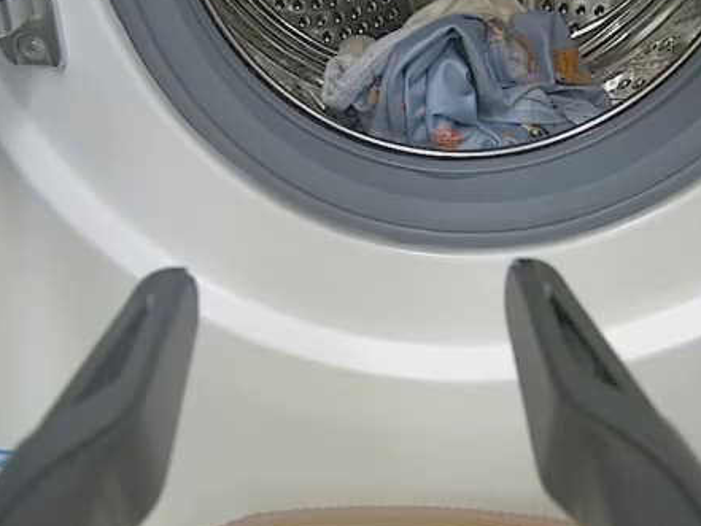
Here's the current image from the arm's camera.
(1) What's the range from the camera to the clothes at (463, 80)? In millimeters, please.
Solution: 440mm
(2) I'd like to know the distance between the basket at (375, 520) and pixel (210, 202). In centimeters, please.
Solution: 20.2cm
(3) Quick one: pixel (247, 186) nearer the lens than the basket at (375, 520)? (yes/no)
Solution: Yes
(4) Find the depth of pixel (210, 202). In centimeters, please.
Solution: 37.5cm
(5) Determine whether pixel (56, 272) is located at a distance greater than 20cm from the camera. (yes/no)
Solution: Yes
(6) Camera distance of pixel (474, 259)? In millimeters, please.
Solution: 392mm
